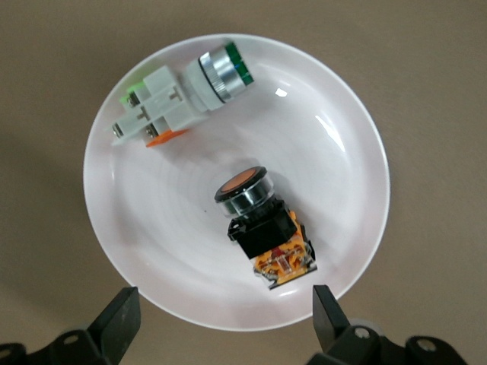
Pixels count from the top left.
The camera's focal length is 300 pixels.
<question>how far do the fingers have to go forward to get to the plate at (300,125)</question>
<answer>0.8 inches</answer>
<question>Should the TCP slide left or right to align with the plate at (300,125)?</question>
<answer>Right</answer>
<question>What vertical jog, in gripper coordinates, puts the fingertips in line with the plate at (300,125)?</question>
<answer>Up: 3.6 inches</answer>
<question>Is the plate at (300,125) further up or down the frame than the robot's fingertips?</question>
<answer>Up</answer>
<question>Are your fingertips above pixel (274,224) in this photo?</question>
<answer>No</answer>
